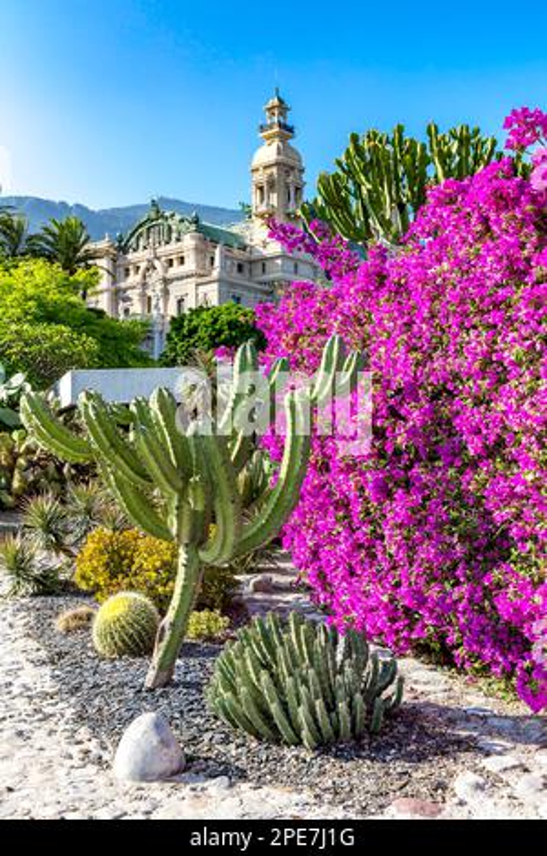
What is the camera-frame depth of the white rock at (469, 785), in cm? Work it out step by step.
Edges: (468, 770), (468, 804)
True size parallel to the image plane ≈ 15.2 cm
Size in pixels = 804 − 770 = 34 px
Focal length ≈ 880 px
Distance from the camera = focal length × true size / size in pixels = 880 × 15.2 / 34 = 393.4 cm
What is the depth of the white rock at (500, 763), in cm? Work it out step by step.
Edges: (482, 764), (523, 764)
True size parallel to the image plane ≈ 20.0 cm
Size in pixels = 523 − 482 = 41 px
Distance from the camera = focal length × true size / size in pixels = 880 × 20.0 / 41 = 429.3 cm
